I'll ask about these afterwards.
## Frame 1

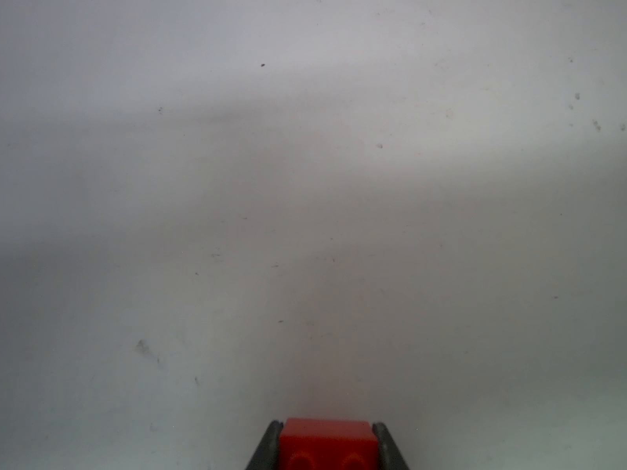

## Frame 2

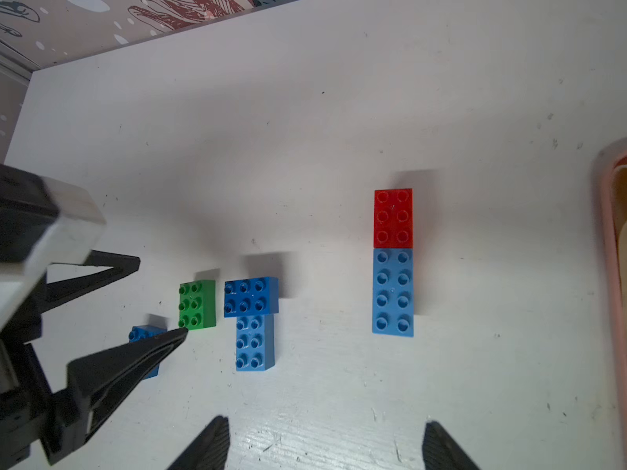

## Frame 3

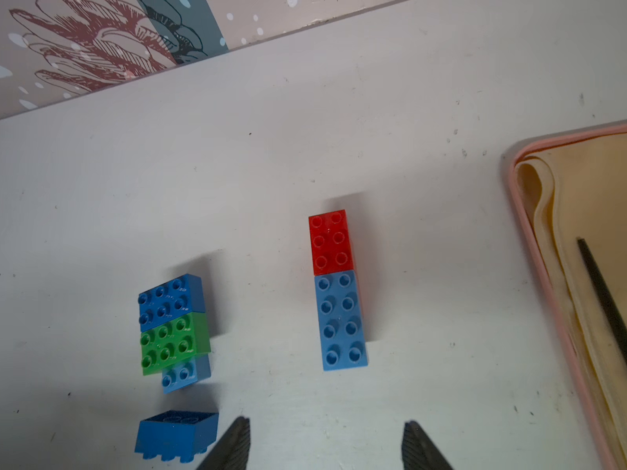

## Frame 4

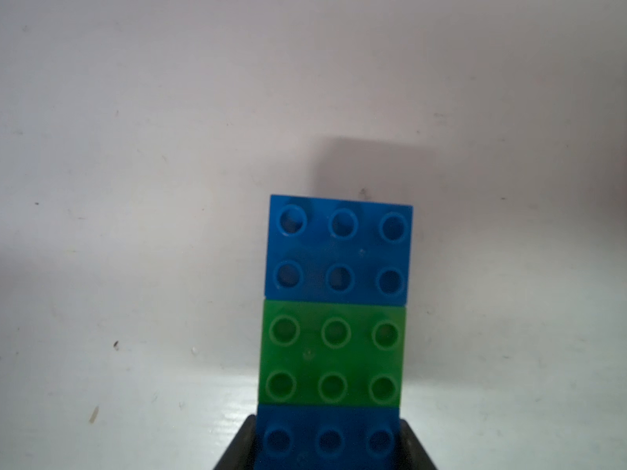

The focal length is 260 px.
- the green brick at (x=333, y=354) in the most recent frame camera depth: 7.8 cm
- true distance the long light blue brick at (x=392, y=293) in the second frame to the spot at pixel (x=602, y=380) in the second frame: 16.0 cm
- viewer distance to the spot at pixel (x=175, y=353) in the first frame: 13.2 cm
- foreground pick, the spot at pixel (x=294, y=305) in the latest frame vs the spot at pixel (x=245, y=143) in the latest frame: the spot at pixel (x=294, y=305) in the latest frame
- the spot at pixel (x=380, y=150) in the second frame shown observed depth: 27.4 cm
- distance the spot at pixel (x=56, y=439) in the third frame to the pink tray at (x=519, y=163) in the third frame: 47.4 cm
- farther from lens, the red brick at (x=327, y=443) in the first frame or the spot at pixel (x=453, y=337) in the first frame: the spot at pixel (x=453, y=337) in the first frame
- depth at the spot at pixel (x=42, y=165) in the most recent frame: 13.7 cm
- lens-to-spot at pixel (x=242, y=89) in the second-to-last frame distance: 34.7 cm
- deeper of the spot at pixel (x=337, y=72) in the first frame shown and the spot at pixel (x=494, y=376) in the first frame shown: the spot at pixel (x=337, y=72) in the first frame shown
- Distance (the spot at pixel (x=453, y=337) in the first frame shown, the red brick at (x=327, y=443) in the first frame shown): 8.4 cm
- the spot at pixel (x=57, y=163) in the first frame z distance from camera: 16.9 cm
